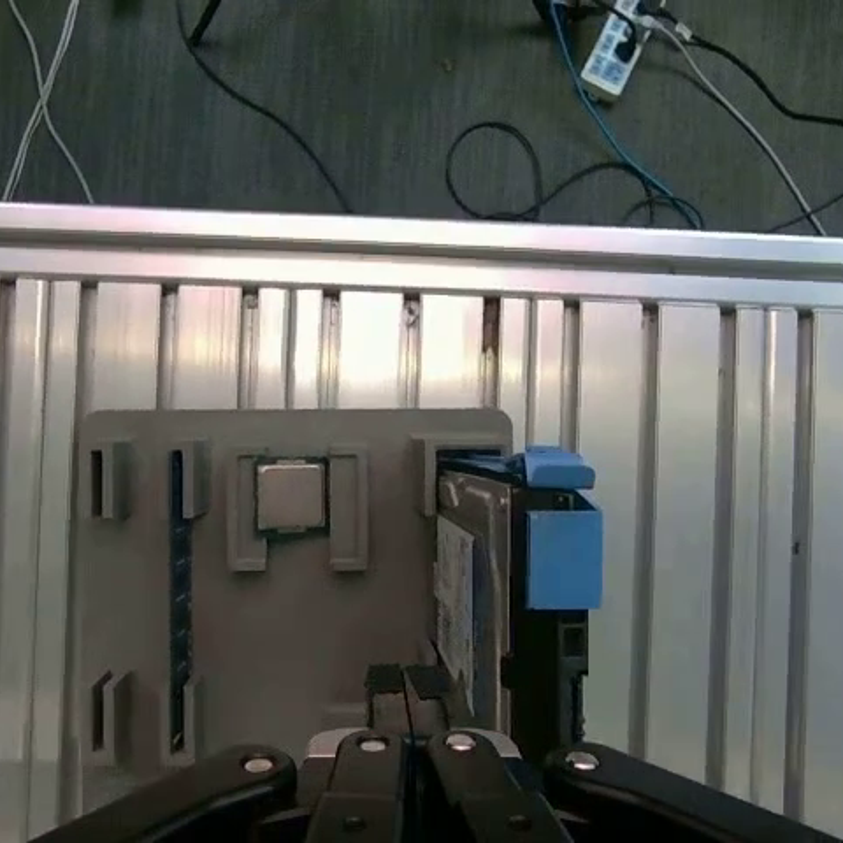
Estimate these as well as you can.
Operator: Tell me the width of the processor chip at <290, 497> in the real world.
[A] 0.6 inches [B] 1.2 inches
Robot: [B]
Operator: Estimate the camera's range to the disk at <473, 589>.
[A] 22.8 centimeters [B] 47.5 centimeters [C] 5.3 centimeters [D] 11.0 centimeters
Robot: [A]
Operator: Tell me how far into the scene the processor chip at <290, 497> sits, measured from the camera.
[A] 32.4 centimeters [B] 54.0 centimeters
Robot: [A]
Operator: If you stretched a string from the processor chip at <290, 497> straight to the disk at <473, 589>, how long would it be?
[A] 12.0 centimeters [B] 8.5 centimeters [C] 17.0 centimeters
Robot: [A]
